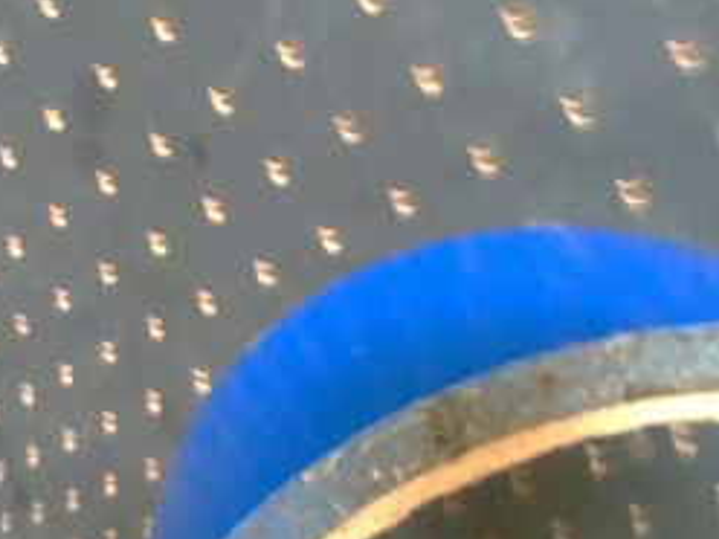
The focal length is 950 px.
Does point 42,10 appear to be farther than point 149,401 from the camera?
No

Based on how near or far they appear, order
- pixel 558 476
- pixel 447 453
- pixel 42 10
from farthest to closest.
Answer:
pixel 558 476, pixel 42 10, pixel 447 453

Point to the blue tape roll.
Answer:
[485,354]

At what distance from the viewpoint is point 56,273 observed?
9.60 inches

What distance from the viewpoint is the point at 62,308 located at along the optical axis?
25.1cm

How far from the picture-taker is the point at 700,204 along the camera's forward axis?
0.632ft

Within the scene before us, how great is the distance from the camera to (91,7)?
0.20 metres

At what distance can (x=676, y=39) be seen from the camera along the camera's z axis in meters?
0.18

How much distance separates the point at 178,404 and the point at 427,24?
0.13 meters

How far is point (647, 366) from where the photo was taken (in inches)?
2.68

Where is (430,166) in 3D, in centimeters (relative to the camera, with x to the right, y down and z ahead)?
(1.3, -2.1, 20.1)

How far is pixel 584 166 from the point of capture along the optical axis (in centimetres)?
19.3

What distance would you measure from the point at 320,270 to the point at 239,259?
0.065 feet

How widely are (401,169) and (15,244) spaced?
10.7 centimetres

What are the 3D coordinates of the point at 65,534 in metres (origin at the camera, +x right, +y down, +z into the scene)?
(-0.102, 0.093, 0.316)

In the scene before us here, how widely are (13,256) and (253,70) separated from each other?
0.09 m

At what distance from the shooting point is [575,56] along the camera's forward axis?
0.18 meters

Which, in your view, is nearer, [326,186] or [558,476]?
[326,186]
